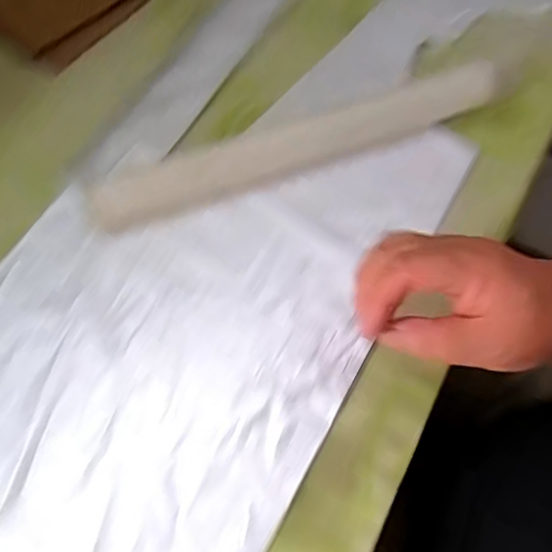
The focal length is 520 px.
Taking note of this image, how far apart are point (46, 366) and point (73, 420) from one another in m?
0.053

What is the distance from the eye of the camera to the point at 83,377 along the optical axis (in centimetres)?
39.2

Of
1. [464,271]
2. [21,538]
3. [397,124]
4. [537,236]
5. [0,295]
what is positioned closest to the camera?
[464,271]

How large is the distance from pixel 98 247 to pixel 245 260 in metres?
0.123

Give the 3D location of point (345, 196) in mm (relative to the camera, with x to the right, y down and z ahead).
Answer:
(59, -67, 435)

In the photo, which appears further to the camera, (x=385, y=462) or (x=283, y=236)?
(x=283, y=236)

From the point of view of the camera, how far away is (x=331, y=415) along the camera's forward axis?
35.5 cm

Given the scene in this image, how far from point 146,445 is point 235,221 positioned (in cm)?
18.6

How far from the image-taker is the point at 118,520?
33.9 centimetres

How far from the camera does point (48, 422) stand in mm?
378

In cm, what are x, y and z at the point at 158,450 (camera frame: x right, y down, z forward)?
(-8.0, 11.9, 35.5)

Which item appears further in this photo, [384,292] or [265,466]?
[265,466]

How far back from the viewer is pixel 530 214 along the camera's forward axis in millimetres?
990

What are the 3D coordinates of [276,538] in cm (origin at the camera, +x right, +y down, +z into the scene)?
(0.0, 16.7, 32.9)

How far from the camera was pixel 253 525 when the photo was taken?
1.091 ft

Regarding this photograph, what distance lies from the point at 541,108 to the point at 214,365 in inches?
14.58

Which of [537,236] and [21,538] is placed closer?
[21,538]

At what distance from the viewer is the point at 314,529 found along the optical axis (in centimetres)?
33.1

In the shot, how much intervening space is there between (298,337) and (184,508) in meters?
0.140

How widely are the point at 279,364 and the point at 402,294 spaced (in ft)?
0.429

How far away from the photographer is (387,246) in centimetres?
31.9

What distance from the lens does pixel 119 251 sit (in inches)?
16.83

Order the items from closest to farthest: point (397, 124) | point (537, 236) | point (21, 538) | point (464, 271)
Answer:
point (464, 271), point (21, 538), point (397, 124), point (537, 236)
